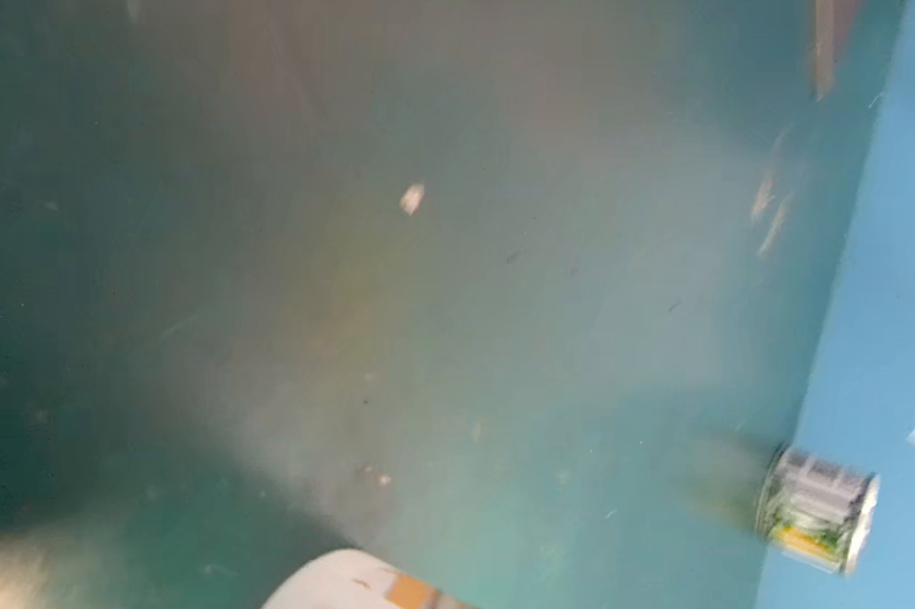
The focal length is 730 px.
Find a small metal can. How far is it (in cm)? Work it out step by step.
Pixel: (819, 500)
Endpoints: (798, 559), (830, 463)
Size in the image = √((830 − 798)² + (559 − 463)²) = 101 px
Real size ≈ 6.8 cm
Depth = focal length × real size / size in the image = 730 × 6.8 / 101 = 49.1 cm
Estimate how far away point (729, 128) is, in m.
0.307
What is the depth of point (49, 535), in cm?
10.9
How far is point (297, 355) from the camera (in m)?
0.141
